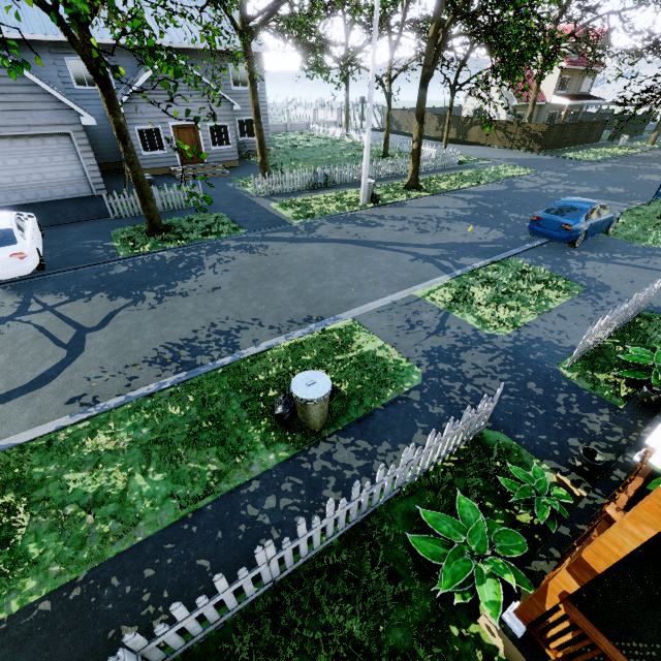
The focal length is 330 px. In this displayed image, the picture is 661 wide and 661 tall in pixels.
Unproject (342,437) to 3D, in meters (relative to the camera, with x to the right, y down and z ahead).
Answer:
(0.20, 1.83, 5.65)

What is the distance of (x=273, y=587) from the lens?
3.94 meters

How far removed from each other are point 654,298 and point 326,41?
46.6ft

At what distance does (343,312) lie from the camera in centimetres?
898

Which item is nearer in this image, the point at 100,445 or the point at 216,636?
the point at 216,636

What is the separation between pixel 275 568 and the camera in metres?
3.69

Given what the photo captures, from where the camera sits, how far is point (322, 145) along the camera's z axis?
98.8 feet

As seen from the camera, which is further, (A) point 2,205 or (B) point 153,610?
(A) point 2,205

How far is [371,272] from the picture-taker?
10828mm

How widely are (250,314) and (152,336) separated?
2.39m

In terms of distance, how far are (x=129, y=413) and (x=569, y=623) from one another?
6.73 metres

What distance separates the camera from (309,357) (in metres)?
7.38

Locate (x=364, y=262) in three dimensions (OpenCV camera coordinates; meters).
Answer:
(1.15, -2.33, 11.37)

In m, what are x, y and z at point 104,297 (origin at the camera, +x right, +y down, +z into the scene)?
(-6.37, -0.92, 9.34)

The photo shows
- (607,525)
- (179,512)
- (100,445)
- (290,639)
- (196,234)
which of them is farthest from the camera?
(196,234)

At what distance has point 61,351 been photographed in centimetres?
749

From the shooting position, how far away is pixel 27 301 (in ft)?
30.0

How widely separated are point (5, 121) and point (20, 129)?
0.41 metres

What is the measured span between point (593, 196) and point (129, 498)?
80.1ft

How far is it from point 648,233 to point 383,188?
477 inches

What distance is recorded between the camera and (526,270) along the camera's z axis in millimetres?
11008

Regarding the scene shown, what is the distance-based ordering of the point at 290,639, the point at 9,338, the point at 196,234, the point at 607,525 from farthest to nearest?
1. the point at 196,234
2. the point at 9,338
3. the point at 290,639
4. the point at 607,525

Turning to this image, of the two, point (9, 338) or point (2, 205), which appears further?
point (2, 205)
